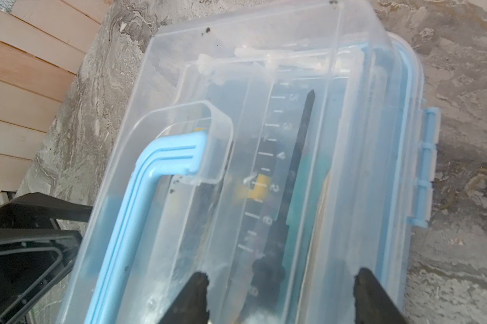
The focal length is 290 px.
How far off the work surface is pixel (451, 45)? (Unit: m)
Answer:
0.000
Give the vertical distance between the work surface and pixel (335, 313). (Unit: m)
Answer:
0.096
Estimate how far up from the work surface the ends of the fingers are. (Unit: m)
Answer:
0.119
